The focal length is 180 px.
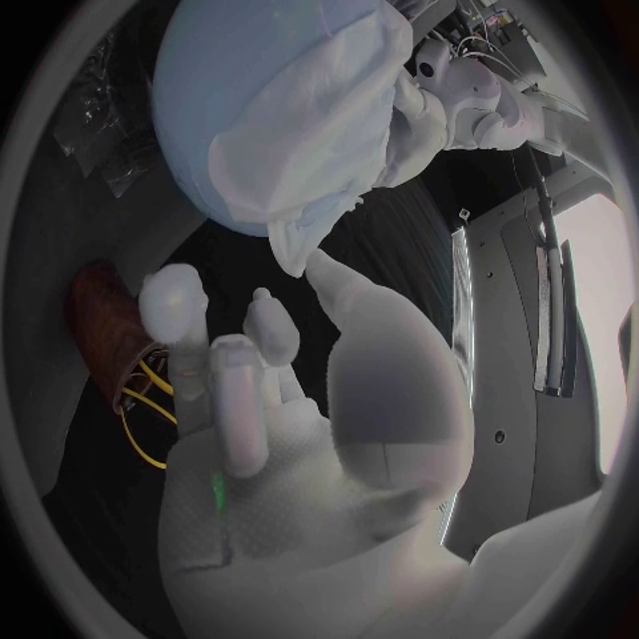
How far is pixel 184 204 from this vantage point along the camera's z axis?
0.595 ft

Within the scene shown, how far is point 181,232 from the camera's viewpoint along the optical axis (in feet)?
0.691

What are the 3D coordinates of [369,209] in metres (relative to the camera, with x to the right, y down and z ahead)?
(0.352, -0.564, 1.057)

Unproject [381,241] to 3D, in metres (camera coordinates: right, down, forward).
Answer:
(0.421, -0.391, 1.061)

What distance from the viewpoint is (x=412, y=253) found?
1266 mm

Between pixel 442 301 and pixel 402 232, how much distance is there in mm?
719

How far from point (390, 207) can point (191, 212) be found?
1392 mm

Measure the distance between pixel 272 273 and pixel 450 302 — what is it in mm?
1887

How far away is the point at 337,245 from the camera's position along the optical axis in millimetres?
857

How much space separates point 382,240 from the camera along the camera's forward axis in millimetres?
1072

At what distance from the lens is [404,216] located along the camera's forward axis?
51.97 inches

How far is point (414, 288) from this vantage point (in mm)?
1199

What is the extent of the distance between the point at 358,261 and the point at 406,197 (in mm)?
1083

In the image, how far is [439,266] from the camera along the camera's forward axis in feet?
5.228

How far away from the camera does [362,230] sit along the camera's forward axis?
0.979 metres

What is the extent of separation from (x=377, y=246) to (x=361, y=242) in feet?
0.461

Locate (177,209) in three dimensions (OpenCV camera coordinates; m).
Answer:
(-0.176, -0.112, 0.176)
